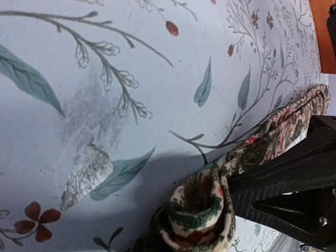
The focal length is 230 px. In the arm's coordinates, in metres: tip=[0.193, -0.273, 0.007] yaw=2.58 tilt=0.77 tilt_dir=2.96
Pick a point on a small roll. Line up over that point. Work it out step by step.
Small roll: pixel (201, 218)
Where the gripper would land: (151, 245)
Offset right in the picture ≈ 0.007 m
Offset up in the picture ≈ 0.021 m
Picture right, in the arm's axes = (cos(yaw), sin(yaw)) = (cos(2.58), sin(2.58)) = (-0.846, 0.533)
Picture up, in the arm's axes = (-sin(yaw), cos(yaw)) = (-0.533, -0.846)
Move = offset right × picture right + offset up × picture up = 0.007 × (-0.846, 0.533) + 0.021 × (-0.533, -0.846) = (-0.017, -0.014) m
Goal = tip + move = (0.193, -0.273) + (-0.017, -0.014) = (0.176, -0.287) m
Length of the move = √((-0.017)² + (-0.014)²) = 0.022 m
Lined up before moving (within 0.02 m)? 0.022 ≥ 0.02, so no
